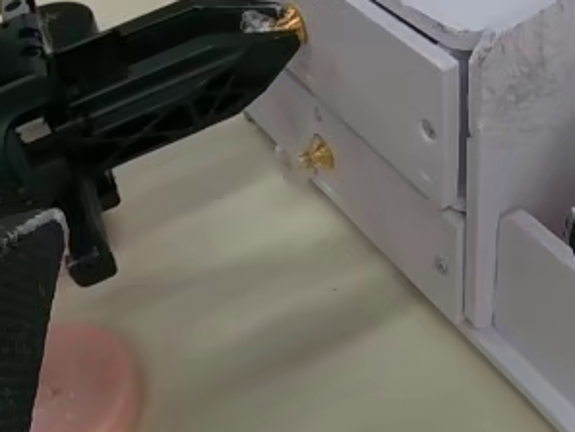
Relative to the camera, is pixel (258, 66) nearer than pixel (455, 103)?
no
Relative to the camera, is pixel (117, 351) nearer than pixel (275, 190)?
yes
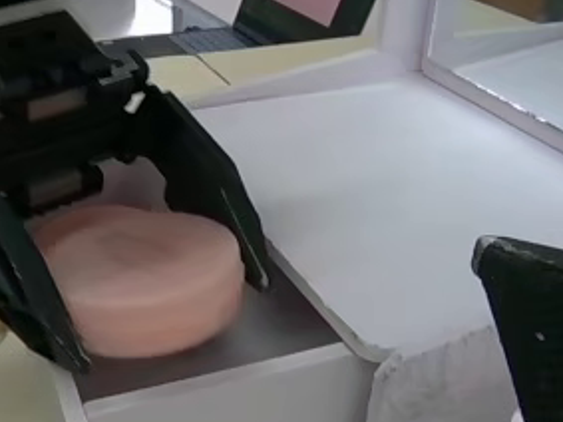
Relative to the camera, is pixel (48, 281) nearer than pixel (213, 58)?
yes
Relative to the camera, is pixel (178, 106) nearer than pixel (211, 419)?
no
